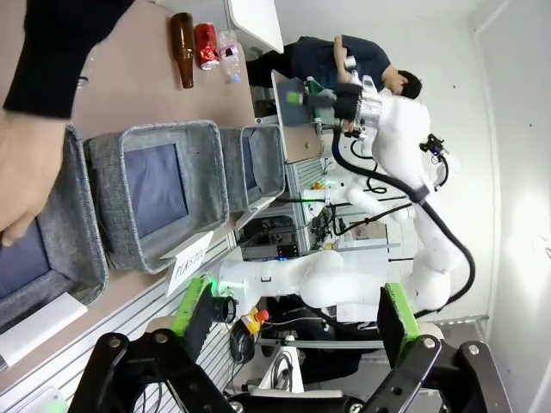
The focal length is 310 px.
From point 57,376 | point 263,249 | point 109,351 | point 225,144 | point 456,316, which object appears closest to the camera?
point 109,351

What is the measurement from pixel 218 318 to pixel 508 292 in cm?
346.3

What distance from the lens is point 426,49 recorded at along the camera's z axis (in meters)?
2.822

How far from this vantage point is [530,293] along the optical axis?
231.7 cm

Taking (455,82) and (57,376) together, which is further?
(455,82)

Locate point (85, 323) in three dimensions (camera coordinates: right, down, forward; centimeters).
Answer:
(-29.1, 17.3, 39.5)

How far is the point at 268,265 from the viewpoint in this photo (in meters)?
0.990

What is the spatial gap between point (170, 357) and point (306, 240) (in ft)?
6.829

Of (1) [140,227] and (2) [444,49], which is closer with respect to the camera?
(1) [140,227]

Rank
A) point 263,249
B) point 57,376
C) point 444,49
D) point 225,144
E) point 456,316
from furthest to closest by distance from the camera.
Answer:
point 456,316
point 444,49
point 263,249
point 225,144
point 57,376

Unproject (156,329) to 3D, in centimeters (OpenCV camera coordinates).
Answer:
(-4.5, 4.4, 10.5)

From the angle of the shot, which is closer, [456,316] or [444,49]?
[444,49]

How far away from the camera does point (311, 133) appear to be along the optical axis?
102.96 inches

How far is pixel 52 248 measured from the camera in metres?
0.346

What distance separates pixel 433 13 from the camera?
264.5 cm

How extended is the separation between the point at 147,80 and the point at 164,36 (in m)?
0.140

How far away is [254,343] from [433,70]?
323.3 cm

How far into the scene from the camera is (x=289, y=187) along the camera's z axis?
213.2cm

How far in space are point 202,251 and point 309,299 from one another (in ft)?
1.295

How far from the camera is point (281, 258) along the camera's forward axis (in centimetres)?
227.7

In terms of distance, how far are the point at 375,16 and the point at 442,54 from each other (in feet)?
2.752

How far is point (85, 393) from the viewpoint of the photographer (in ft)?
0.224

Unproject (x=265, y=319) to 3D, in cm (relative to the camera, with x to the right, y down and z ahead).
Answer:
(-3.8, 39.8, 110.0)
